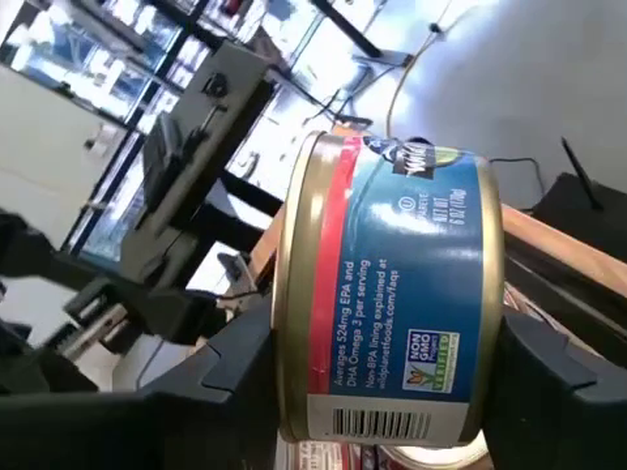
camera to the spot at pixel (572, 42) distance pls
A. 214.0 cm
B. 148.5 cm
B

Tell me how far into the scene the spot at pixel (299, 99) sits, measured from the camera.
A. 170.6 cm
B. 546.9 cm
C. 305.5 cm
C

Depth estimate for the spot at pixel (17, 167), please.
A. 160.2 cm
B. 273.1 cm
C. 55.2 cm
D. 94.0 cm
B

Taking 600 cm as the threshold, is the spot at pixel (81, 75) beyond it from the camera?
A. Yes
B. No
B

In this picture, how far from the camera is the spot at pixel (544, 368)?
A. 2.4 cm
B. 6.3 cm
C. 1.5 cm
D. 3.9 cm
B

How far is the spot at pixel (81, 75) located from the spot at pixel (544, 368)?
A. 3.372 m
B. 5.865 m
A

